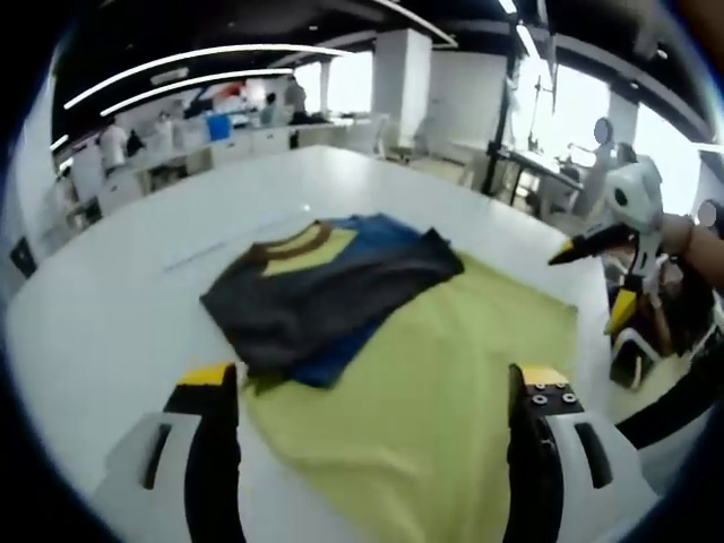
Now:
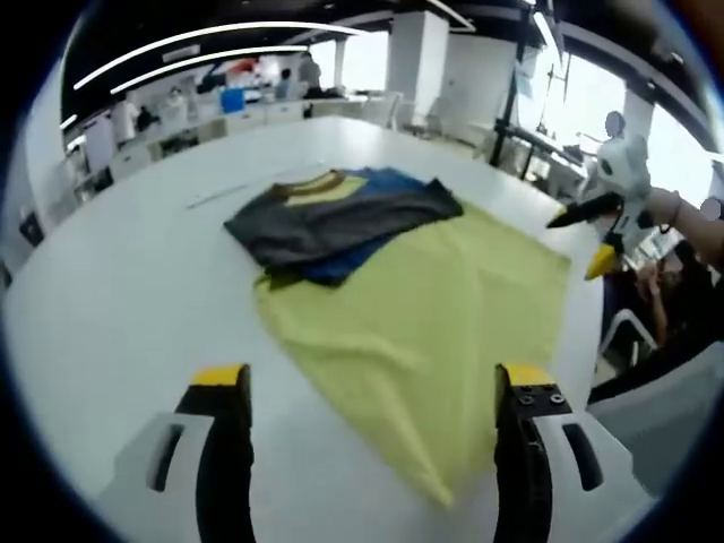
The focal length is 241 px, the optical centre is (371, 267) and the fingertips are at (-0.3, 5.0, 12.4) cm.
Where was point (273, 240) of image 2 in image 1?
[253, 330]
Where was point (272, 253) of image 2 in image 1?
[253, 350]
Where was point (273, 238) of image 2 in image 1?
[253, 326]
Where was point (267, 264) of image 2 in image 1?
[250, 362]
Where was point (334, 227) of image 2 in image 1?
[321, 307]
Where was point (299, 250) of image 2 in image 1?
[283, 343]
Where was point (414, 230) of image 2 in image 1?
[411, 301]
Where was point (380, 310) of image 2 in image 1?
[379, 414]
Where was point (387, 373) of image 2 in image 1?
[390, 484]
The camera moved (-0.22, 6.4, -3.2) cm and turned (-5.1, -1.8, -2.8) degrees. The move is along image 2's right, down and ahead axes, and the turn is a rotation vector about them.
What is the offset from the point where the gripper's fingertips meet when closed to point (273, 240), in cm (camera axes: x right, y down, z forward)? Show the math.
Match in image 1: (253, 330)
Lens distortion: too large to triangulate
Estimated depth ≈ 24.4 cm
Right of the camera ≈ -10.6 cm
Down from the camera ≈ -2.9 cm
Offset = (right, down, depth) - fingertips = (-10.6, -2.9, 24.4) - (-0.3, 5.0, 12.4) = (-10.3, -7.9, 12.0) cm
Would closing now pinch that exact spot? no
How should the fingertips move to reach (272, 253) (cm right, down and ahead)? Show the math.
Match in image 1: (253, 350)
Lens distortion: too large to triangulate
Estimated depth ≈ 22.5 cm
Right of the camera ≈ -9.9 cm
Down from the camera ≈ -1.3 cm
Offset = (right, down, depth) - fingertips = (-9.9, -1.3, 22.5) - (-0.3, 5.0, 12.4) = (-9.6, -6.3, 10.1) cm
Would closing now pinch that exact spot? no
